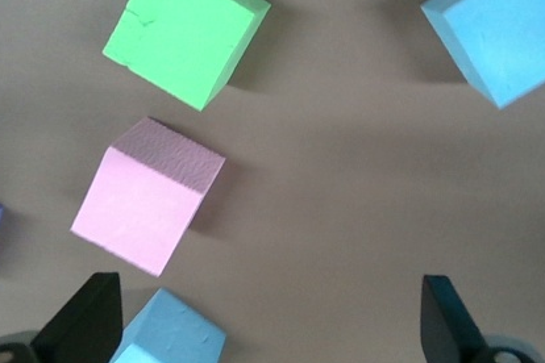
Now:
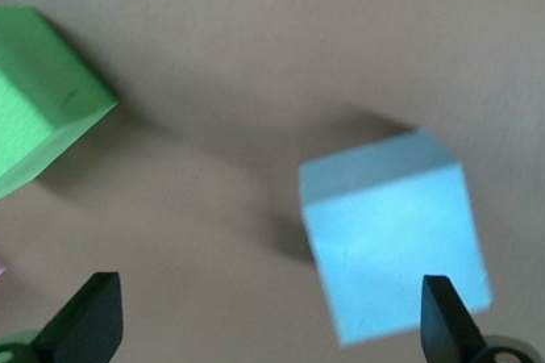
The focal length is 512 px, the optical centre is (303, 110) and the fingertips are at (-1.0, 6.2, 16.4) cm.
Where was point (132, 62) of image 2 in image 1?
out of view
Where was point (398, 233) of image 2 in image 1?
[518, 7]
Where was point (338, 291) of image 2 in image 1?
[486, 67]
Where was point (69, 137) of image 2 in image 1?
[251, 31]
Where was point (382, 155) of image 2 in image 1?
out of view
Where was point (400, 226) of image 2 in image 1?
[519, 2]
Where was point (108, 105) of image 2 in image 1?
[266, 7]
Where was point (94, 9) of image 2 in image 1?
out of view
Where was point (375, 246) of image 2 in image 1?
[504, 25]
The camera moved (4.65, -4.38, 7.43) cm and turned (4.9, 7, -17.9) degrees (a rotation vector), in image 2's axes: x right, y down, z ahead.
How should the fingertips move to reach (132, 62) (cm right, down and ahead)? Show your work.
Same point in image 1: out of view, so can't triangulate
Estimated depth ≈ 23.7 cm
Right of the camera = (x - centre x) × depth / focal length = (132 - 303) × 23.7 / 512 = -7.9 cm
Down from the camera = (y - centre y) × depth / focal length = (62 - 110) × 23.7 / 512 = -2.2 cm
Offset = (right, down, depth) - fingertips = (-7.9, -2.2, 23.7) - (-1.0, 6.2, 16.4) = (-6.9, -8.4, 7.3) cm
Between the fingers? no
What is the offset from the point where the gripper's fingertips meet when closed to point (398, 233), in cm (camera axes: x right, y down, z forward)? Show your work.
Same point in image 1: (518, 7)
Lens distortion: small
Without the rotation = (518, 7) rotated by (-4.9, -7, 17.9) degrees = (460, 112)
Disparity in y = 112 - 233 = -121 px
Pixels from centre = 112 - 110 = 2 px
Depth = (focal length × move down - pixels from centre × move ahead) / disparity = (512 × (-4.38) - 2 × 7.43) / (-121) = (-2242.56 - 14.86) / (-121) = -2257.42 / (-121) = 18.7 cm
Right of the camera = (x - centre x) × depth / focal length = (398 - 303) × 18.7 / 512 = 3.5 cm
Down from the camera = (y - centre y) × depth / focal length = (233 - 110) × 18.7 / 512 = 4.5 cm
Offset = (right, down, depth) - fingertips = (3.5, 4.5, 18.7) - (-1.0, 6.2, 16.4) = (4.5, -1.7, 2.3) cm
Between the fingers? no
